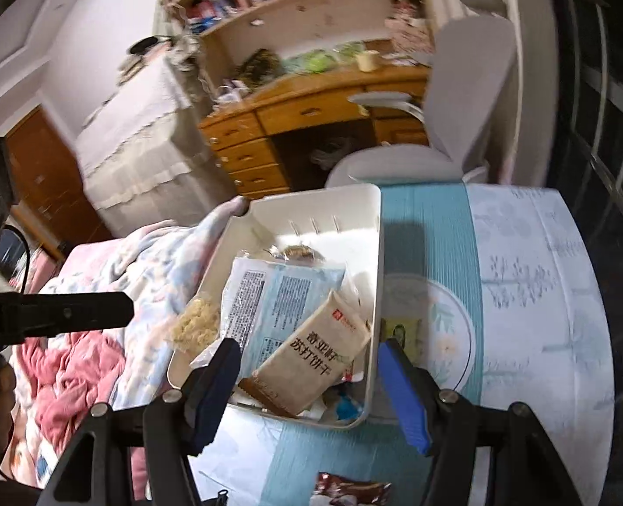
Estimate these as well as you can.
Is the spot at pixel (130, 354) less than 50 in from the camera? True or false? -> true
Give an estimate of the distance between the spot at pixel (312, 75) and the spot at pixel (425, 450). Tell me briefly. -> Just about 54.8 in.
From where the camera sits, does the spot at pixel (419, 433) lie nearer than the spot at pixel (146, 307)? True or false? -> true
